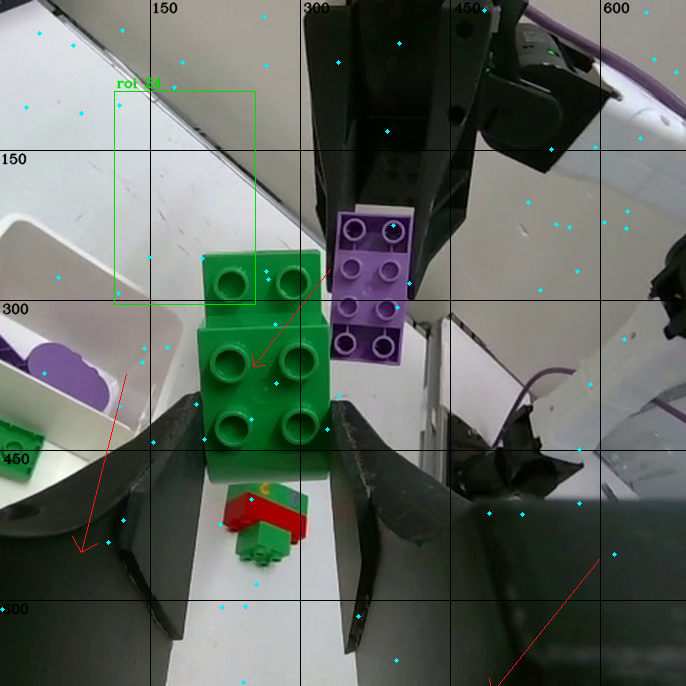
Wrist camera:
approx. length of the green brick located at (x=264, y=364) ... 6.1 centimetres
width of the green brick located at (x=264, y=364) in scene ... 3.3 centimetres
